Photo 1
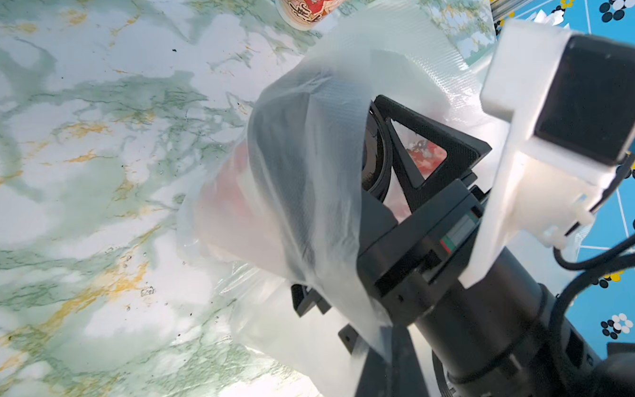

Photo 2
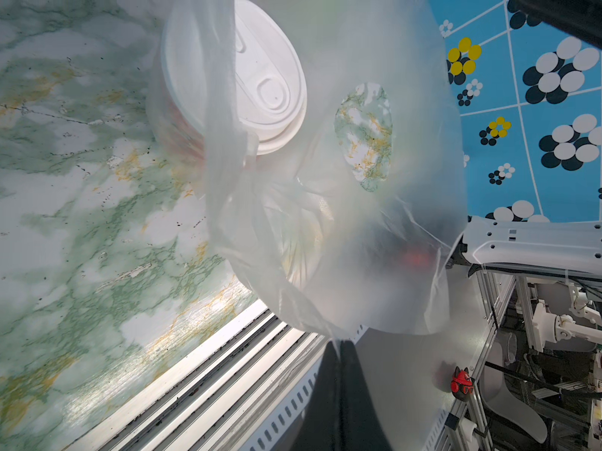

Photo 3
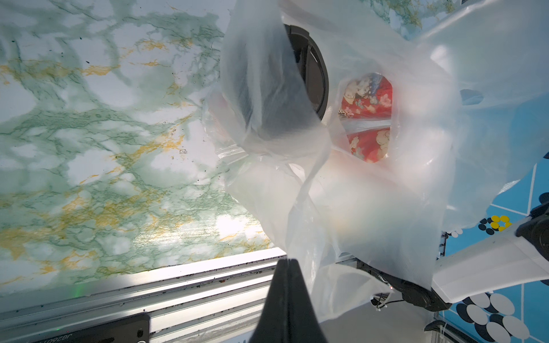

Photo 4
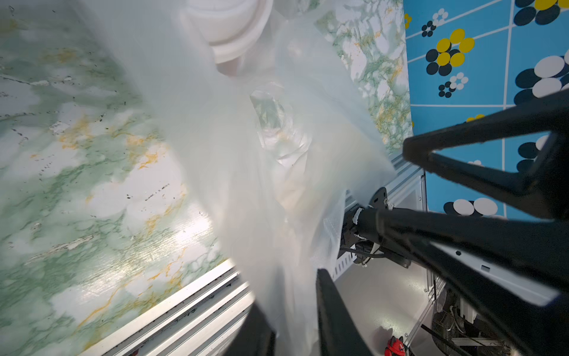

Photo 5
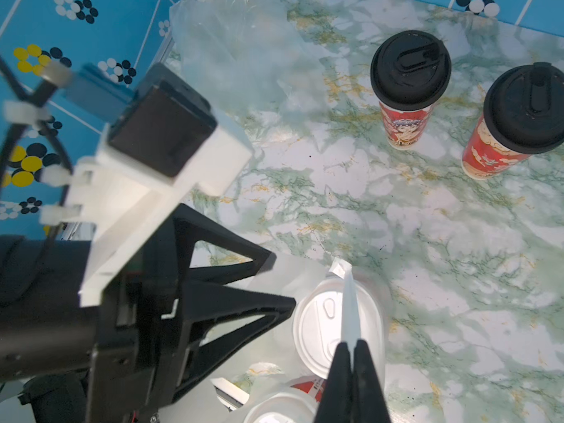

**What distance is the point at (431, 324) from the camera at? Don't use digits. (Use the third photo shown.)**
Six hundred forty-one millimetres

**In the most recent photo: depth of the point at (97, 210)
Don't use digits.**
One hundred forty-three millimetres

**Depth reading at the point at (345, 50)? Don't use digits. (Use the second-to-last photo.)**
Three hundred eighty millimetres

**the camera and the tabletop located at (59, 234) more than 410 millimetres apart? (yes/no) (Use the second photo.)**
No

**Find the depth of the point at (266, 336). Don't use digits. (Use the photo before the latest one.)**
Sixty-one millimetres

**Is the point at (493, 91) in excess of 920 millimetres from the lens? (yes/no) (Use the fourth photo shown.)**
No

